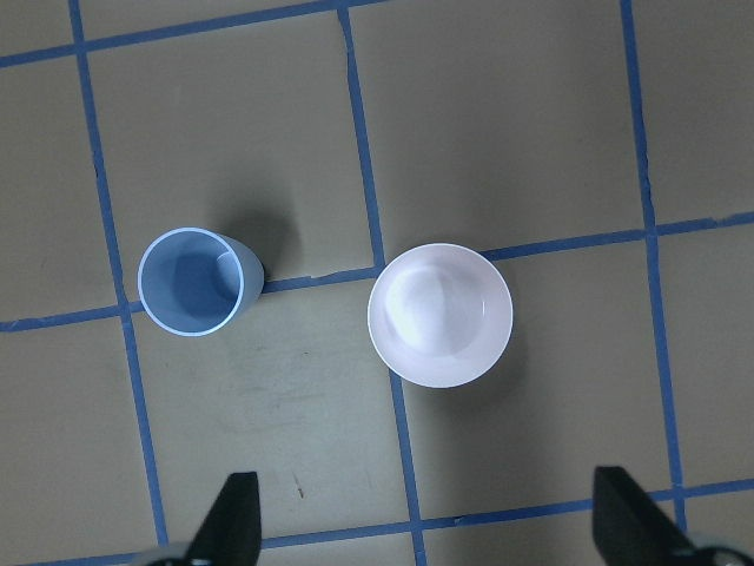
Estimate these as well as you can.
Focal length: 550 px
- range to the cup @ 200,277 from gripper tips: 0.376 metres
